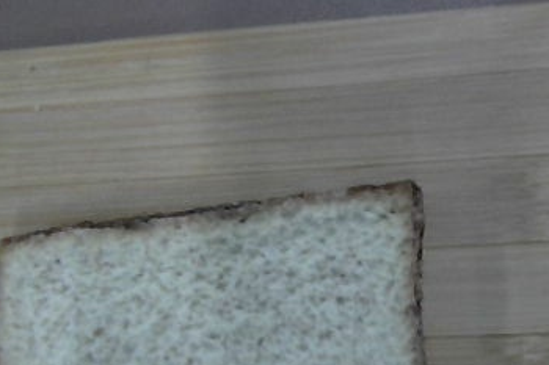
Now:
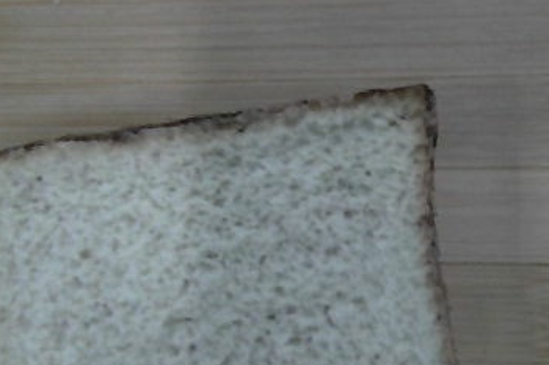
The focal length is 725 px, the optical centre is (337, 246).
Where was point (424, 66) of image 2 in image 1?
[376, 155]
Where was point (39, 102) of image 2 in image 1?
[25, 203]
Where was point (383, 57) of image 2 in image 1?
[338, 147]
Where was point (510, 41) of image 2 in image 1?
[454, 127]
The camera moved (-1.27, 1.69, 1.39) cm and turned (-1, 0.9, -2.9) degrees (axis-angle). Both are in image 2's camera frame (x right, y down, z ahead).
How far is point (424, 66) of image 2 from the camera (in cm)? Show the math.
Match in image 1: (376, 155)
Lens distortion: small
Without the rotation = (376, 155) rotated by (1, -0.9, 2.9) degrees = (370, 144)
Parallax in y = 144 − 66 = 78 px
Pixels from centre = 144 − 246 = -102 px
Depth = (focal length × move down − pixels from centre × move ahead) / parallax = (725 × 1.69 − (-102) × 1.39) / 78 = (1225.25 − (-141.78)) / 78 = 1367.03 / 78 = 17.5 cm
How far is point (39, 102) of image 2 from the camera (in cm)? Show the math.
Match in image 1: (25, 203)
Lens distortion: small
Without the rotation = (25, 203) rotated by (1, -0.9, 2.9) degrees = (14, 174)
Parallax in y = 174 − 102 = 72 px
Pixels from centre = 174 − 246 = -72 px
Depth = (focal length × move down − pixels from centre × move ahead) / parallax = (725 × 1.69 − (-72) × 1.39) / 72 = (1225.25 − (-100.08)) / 72 = 1325.33 / 72 = 18.4 cm
